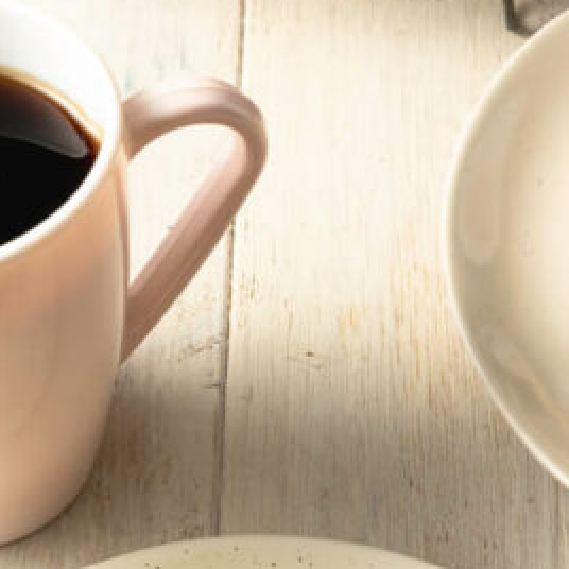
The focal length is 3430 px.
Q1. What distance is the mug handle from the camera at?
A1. 68.0 cm.

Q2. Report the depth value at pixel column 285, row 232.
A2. 75.4 cm.

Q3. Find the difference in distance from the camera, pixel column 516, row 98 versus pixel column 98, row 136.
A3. 10.4 cm.

